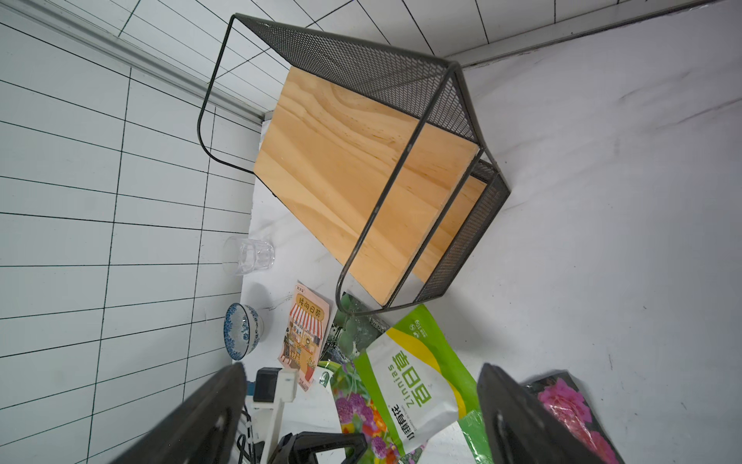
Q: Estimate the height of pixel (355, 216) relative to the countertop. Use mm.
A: 169mm
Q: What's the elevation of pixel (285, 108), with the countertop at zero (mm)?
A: 167mm
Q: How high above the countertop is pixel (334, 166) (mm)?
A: 168mm
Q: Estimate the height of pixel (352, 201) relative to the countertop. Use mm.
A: 168mm
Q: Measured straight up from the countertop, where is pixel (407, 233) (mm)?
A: 167mm
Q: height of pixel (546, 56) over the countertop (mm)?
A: 0mm
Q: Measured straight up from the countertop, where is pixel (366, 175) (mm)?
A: 168mm
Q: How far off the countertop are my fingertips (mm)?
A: 280mm
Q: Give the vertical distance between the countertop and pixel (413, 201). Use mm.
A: 167mm
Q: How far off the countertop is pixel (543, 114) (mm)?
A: 0mm
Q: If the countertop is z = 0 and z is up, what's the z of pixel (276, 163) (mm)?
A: 167mm
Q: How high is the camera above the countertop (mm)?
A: 359mm
